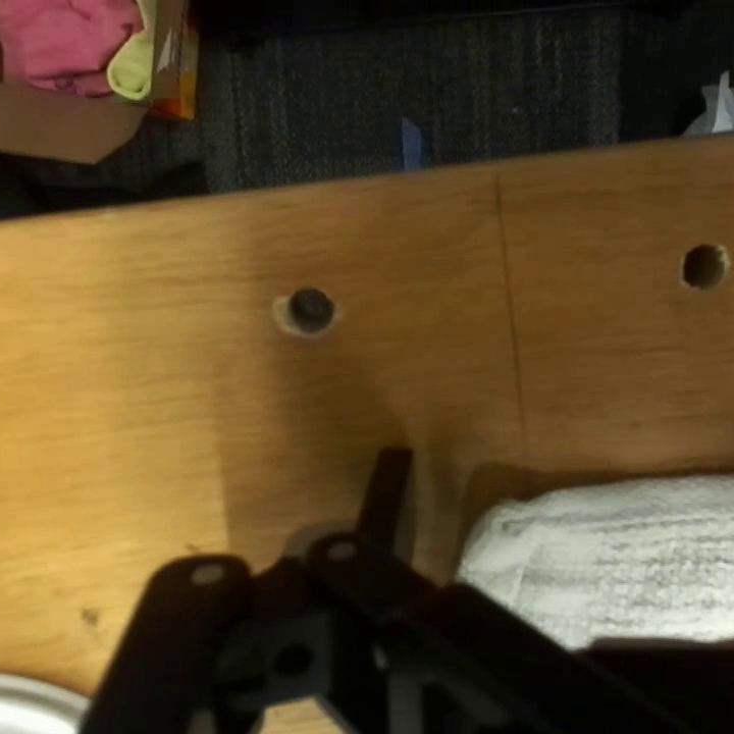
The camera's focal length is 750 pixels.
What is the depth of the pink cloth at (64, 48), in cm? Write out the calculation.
Actual size ≈ 12.8 cm
Edge pixels: (2, 48), (119, 48)
Size in the image = 119 − 2 = 117 px
Depth = focal length × actual size / size in the image = 750 × 12.8 / 117 = 82.1 cm
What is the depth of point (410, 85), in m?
0.943
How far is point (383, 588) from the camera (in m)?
0.105
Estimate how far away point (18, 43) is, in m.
0.840
